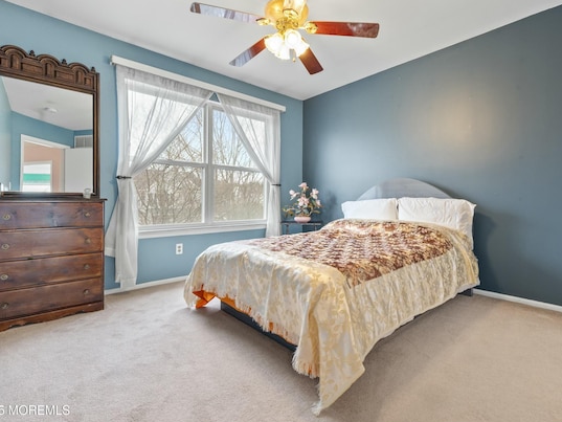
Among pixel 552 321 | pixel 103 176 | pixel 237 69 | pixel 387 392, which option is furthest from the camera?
pixel 237 69

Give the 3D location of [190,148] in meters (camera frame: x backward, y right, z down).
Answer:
(-3.75, -1.11, -0.79)

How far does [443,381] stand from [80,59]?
3.91 m

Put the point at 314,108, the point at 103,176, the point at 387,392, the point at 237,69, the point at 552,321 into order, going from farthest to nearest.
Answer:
1. the point at 314,108
2. the point at 237,69
3. the point at 103,176
4. the point at 552,321
5. the point at 387,392

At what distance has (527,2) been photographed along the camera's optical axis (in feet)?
7.60

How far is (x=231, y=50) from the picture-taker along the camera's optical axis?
3.25m

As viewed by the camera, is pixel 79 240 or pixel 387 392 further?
pixel 79 240

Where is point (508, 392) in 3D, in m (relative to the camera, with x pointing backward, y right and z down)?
(-1.43, 1.16, 0.92)

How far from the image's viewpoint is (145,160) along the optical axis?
3285 millimetres

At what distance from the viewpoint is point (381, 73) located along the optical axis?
3721 mm

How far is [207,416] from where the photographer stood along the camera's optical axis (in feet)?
4.51

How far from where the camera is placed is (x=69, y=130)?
2825 mm

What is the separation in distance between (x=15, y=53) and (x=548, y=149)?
464cm

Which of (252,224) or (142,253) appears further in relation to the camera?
(252,224)

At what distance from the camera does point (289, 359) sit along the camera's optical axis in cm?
182

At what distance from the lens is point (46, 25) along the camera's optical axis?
2.75 m

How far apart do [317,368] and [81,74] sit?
3.24 m

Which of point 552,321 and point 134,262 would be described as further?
point 134,262

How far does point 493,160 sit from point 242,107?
3081 mm

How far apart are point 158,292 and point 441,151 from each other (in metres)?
3.43

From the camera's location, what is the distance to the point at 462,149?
300 cm

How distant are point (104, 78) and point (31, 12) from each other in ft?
2.20

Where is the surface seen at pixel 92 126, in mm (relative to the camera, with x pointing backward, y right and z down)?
(-2940, -1796, -818)
